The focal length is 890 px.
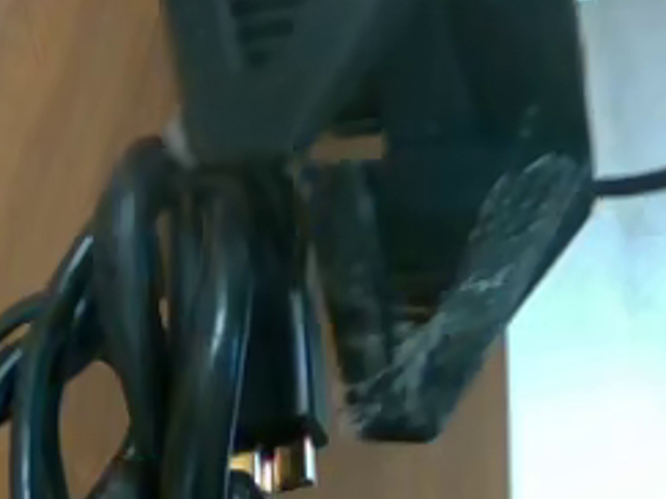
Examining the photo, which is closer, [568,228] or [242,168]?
[242,168]

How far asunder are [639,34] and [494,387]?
0.371 m

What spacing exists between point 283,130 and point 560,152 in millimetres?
107

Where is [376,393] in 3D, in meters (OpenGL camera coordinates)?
(0.008, -0.027, -0.174)

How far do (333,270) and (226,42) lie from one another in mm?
83

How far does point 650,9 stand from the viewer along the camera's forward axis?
0.895m

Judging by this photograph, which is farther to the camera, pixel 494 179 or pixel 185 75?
pixel 494 179

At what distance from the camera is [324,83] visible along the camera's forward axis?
0.360ft

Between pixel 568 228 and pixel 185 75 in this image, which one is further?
pixel 568 228

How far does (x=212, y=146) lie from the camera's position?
108 millimetres

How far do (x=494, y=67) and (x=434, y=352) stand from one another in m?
0.062

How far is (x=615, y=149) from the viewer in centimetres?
84.9

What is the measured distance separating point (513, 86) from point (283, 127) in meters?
0.099

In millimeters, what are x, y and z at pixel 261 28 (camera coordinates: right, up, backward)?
(-9, 29, -116)

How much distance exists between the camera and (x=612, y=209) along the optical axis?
2.692 ft

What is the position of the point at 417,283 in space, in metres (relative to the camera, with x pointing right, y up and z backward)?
(0.017, -0.007, -0.192)

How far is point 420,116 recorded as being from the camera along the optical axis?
0.675 feet

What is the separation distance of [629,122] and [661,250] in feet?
0.479

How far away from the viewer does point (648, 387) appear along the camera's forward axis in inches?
28.41

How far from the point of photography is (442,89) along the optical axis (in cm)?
20.2

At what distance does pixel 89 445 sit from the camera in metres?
0.481
